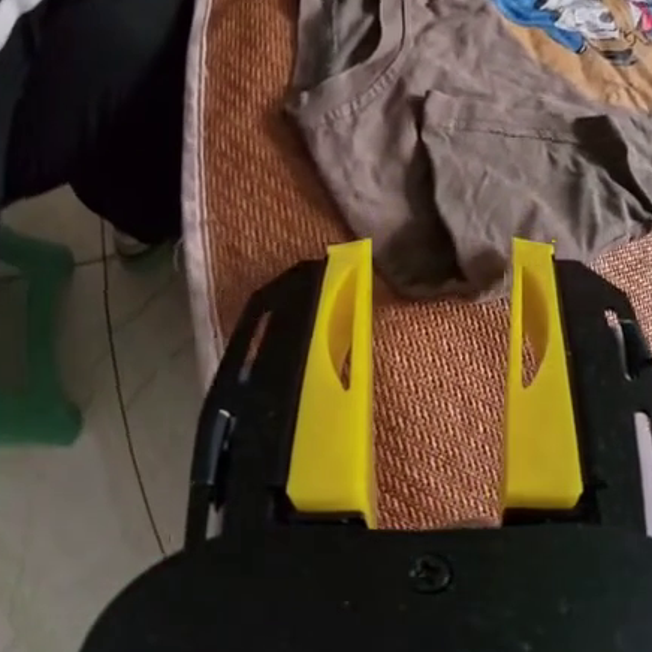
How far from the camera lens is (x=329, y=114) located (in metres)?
0.244

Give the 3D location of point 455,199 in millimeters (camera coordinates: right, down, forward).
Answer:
(80, -80, 248)

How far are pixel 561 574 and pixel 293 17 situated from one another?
0.348 meters

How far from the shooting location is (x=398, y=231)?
0.246 meters

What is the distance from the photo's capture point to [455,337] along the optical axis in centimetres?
24.4

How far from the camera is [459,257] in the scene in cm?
24.2

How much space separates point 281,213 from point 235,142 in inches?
2.38

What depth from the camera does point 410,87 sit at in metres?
0.252

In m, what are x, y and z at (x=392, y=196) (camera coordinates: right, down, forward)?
(0.039, -0.079, 0.248)

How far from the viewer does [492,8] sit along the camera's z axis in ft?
0.865

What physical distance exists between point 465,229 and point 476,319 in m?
0.057

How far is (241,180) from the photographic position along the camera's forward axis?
260mm

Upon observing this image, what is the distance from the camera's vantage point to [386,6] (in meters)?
0.254

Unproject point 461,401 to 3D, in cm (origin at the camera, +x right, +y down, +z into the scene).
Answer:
(7.8, 4.7, 24.0)

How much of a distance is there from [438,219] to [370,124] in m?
0.077

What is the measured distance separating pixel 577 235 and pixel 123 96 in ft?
1.257

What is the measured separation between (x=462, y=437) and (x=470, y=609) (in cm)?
20.5

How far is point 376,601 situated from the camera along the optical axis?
0.049m
